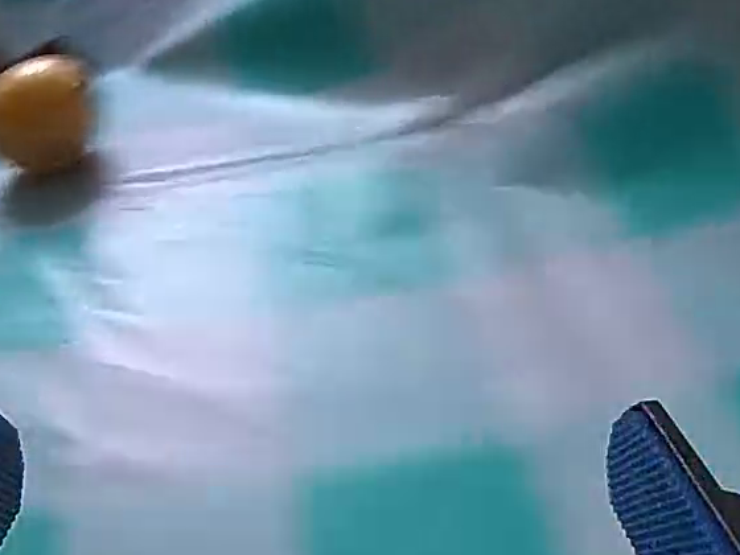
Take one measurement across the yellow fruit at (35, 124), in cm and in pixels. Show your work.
True size ≈ 4.5 cm
Endpoints: (29, 58), (40, 177)
Size in pixels = √((40 - 29)² + (177 - 58)²) = 120 px
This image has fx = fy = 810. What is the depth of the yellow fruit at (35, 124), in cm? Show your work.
Distance = focal length × true size / size in pixels = 810 × 4.5 / 120 = 30.4 cm
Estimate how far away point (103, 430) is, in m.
0.20
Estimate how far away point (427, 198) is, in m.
0.27
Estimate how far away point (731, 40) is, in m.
0.25
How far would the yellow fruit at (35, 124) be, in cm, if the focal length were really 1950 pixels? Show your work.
Distance = focal length × true size / size in pixels = 1950 × 4.5 / 120 = 73.1 cm
